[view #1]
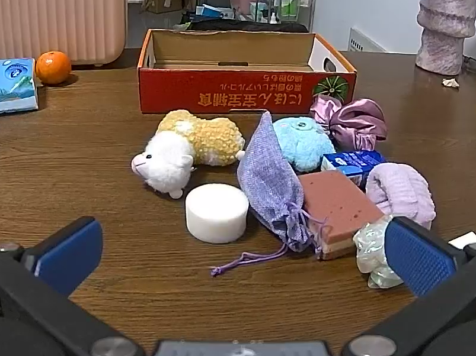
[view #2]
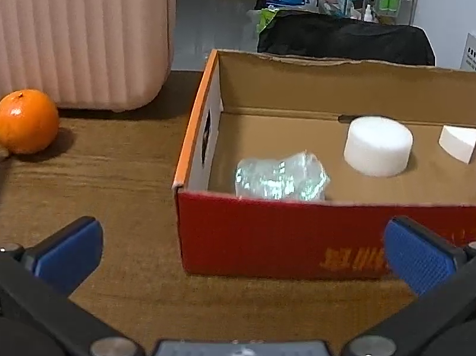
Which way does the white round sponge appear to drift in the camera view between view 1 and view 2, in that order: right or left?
right
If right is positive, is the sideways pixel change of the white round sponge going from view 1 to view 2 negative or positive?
positive
